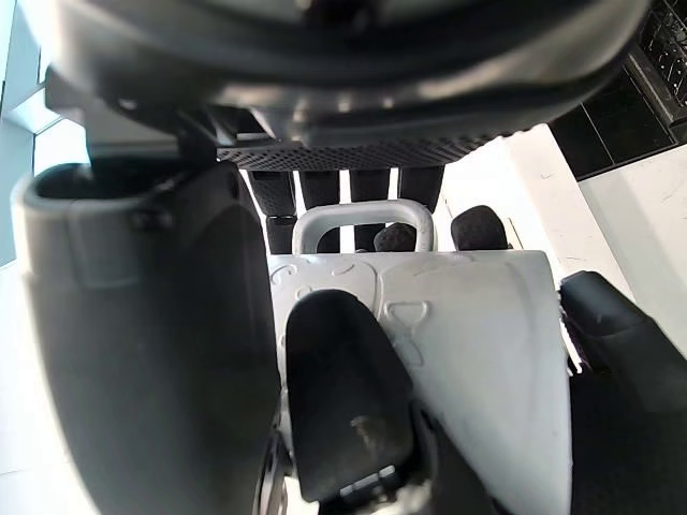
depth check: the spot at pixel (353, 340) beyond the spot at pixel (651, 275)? Nope.
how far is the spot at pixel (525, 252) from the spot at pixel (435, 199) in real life 46 millimetres.
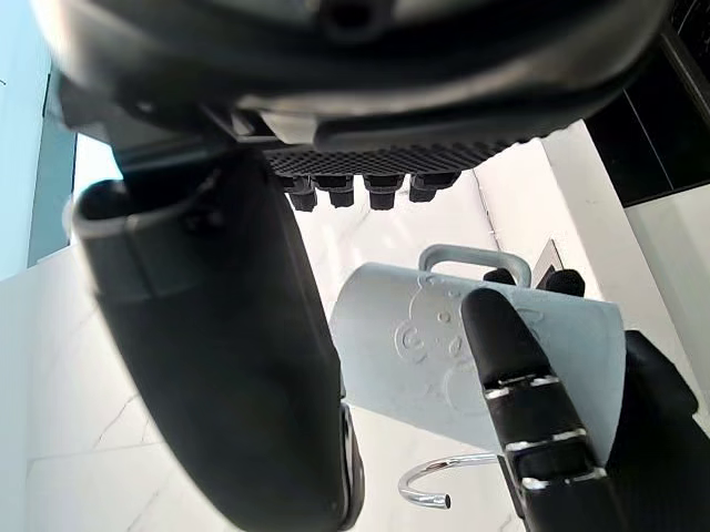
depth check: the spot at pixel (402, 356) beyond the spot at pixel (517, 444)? Yep.
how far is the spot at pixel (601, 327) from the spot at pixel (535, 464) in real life 62 millimetres.
